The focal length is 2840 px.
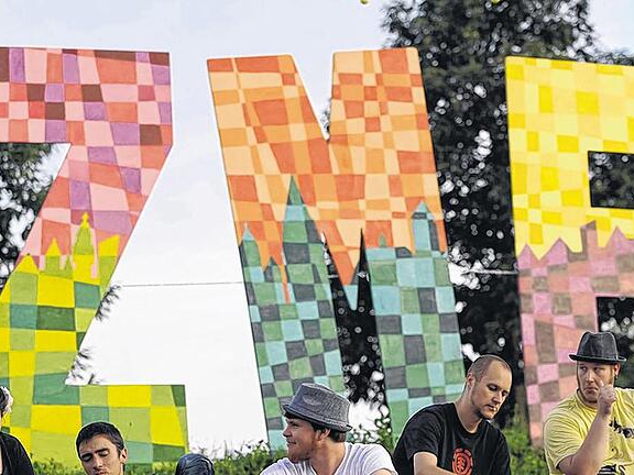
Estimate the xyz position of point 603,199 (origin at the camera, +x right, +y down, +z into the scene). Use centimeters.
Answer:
(319, -42, 3165)

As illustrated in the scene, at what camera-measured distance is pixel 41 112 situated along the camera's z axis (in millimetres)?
17638

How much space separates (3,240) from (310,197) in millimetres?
14280

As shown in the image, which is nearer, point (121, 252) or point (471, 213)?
point (121, 252)

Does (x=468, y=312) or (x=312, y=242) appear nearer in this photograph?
(x=312, y=242)

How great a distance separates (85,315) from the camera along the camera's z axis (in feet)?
57.4

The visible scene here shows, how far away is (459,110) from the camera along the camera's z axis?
30893 mm

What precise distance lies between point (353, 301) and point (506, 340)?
12.8 m

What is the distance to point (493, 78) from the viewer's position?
101 ft

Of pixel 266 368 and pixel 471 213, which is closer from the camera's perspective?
pixel 266 368

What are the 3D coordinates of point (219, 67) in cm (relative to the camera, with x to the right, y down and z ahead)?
(-62, -109, 1817)

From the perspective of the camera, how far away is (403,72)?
18985mm

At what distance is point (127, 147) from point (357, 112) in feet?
5.58

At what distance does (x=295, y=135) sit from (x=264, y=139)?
24cm

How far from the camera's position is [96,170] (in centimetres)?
1775

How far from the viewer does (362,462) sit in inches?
373

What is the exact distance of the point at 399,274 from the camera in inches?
731

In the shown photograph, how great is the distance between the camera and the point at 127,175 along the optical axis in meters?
17.8

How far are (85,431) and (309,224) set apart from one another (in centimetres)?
837

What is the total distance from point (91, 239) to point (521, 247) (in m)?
3.11

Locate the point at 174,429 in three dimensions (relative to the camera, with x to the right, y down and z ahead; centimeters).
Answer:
(-88, 118, 1745)
